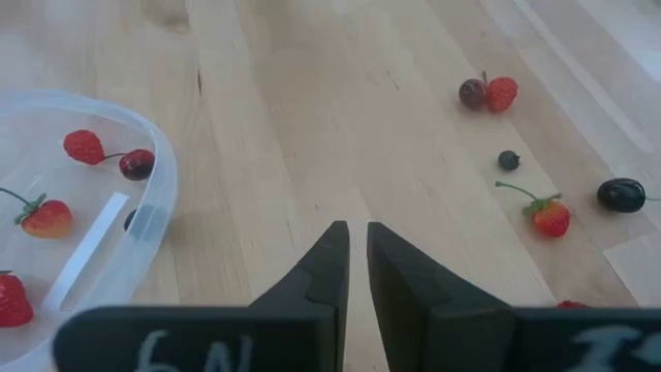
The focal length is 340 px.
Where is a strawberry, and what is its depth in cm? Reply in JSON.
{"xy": [17, 314], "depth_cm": 20.8}
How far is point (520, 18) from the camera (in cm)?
33.2
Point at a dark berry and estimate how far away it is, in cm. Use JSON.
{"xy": [471, 89], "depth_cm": 27.3}
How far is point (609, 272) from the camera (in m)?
0.22
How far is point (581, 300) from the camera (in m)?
0.22
